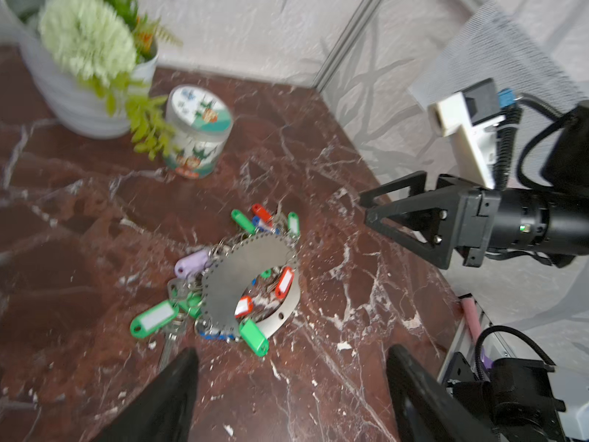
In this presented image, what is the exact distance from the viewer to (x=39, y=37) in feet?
0.71

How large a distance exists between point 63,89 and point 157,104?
0.10m

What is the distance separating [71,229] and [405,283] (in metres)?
0.56

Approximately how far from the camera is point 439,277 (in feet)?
2.05

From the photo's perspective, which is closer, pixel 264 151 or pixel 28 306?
pixel 28 306

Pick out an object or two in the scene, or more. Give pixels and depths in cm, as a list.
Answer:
- lilac tag (191, 263): 31.0 cm

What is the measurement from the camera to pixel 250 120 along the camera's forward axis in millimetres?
519

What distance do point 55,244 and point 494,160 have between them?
0.43 m

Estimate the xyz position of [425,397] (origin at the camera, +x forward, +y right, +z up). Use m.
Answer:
(0.069, 0.036, -0.046)

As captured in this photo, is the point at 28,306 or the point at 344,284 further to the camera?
the point at 344,284

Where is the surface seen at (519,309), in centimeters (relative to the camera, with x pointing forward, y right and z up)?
(60.3, 54.4, -19.9)

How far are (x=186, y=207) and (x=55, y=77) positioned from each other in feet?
0.58

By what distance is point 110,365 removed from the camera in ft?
0.76

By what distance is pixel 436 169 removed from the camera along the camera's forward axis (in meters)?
0.65

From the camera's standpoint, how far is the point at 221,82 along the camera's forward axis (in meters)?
0.53

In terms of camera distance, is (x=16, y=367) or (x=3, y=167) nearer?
(x=16, y=367)

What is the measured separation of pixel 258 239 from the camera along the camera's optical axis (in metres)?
0.37

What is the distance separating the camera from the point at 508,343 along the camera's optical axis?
62.9 cm
